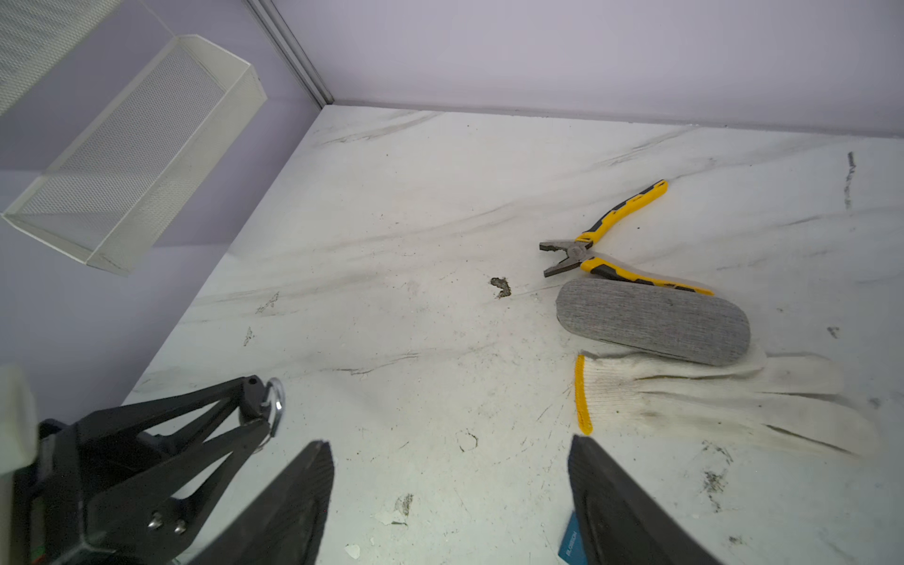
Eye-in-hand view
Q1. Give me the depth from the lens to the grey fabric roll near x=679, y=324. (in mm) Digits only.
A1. 289

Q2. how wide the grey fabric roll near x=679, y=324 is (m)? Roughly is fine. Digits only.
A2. 0.06

